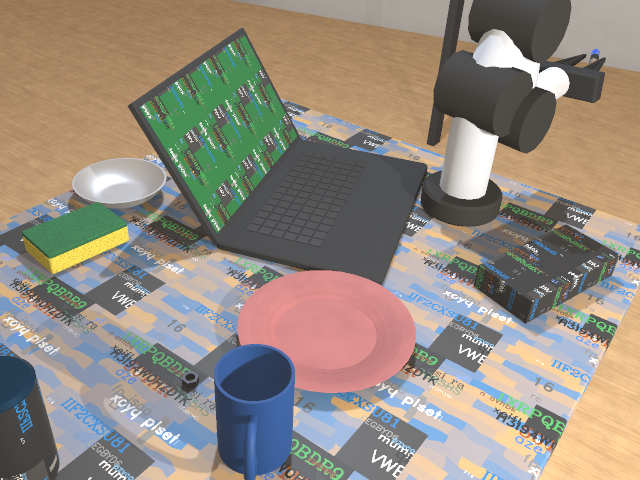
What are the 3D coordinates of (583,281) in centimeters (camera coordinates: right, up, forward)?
(34.5, -5.4, 85.4)

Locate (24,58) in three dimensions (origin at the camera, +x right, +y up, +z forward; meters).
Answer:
(-1.536, 0.944, 3.390)

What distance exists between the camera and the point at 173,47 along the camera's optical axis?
11.970ft

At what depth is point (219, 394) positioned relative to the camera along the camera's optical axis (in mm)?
572

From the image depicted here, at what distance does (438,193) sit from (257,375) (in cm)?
47.8

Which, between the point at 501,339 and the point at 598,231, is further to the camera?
the point at 598,231

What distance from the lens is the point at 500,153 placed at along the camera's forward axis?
2.785 meters

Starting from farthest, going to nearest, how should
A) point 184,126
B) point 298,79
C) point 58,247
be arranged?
point 298,79
point 184,126
point 58,247

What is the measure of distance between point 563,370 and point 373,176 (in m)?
0.456

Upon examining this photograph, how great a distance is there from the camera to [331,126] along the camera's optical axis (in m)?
1.252

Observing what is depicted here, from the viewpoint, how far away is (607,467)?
149.8cm

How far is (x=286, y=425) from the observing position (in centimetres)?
59.9

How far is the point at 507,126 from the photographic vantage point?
3.000 ft

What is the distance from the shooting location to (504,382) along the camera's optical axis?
0.729 metres

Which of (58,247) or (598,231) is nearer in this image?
(58,247)

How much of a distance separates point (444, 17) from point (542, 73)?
10.478 feet

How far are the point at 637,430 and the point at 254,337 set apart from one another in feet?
4.093
